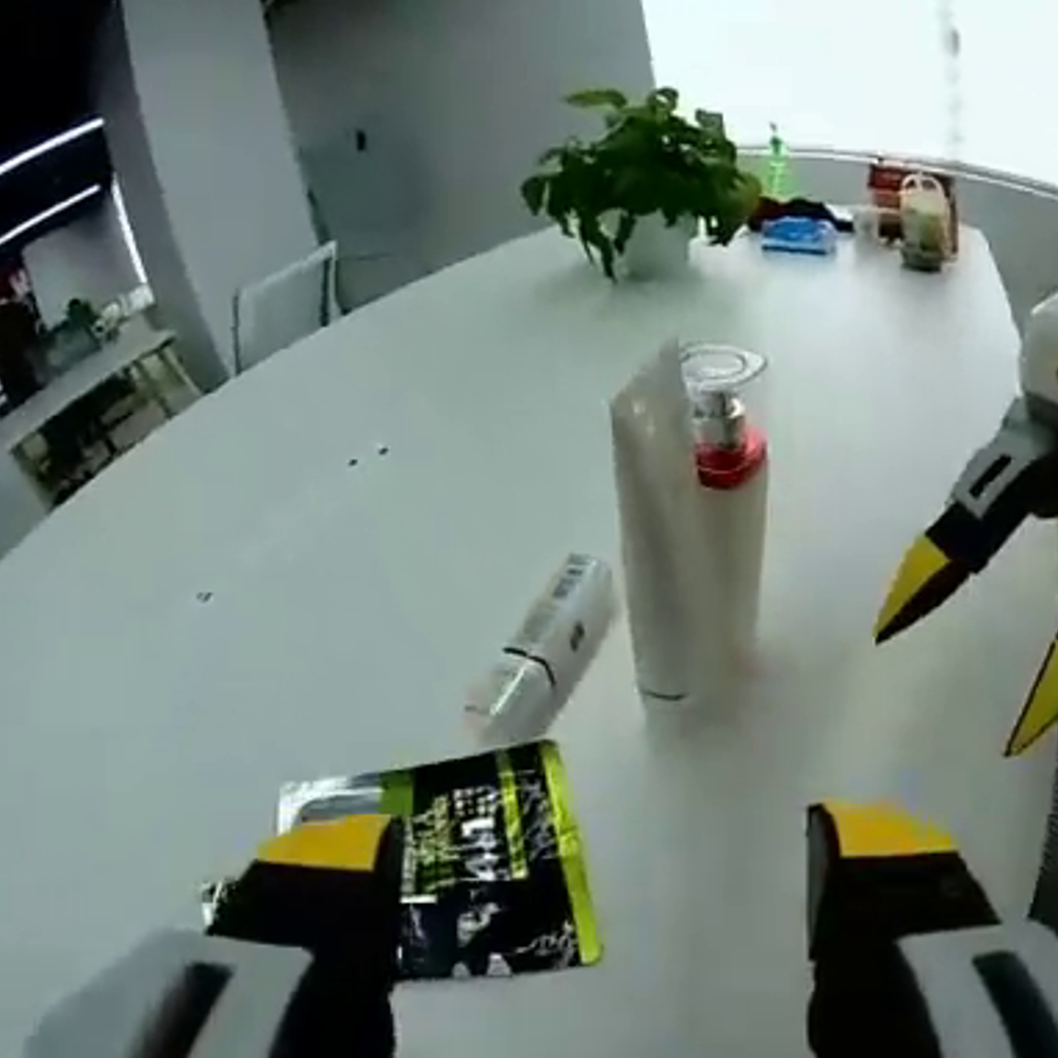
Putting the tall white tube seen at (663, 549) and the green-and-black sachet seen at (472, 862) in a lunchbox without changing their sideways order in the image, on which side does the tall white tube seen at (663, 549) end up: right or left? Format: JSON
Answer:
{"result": "right"}
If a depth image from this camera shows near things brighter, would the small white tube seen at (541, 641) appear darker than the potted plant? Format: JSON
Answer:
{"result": "no"}
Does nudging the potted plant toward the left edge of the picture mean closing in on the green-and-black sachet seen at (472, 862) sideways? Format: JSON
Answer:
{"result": "yes"}
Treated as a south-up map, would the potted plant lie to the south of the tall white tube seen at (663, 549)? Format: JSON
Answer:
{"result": "yes"}
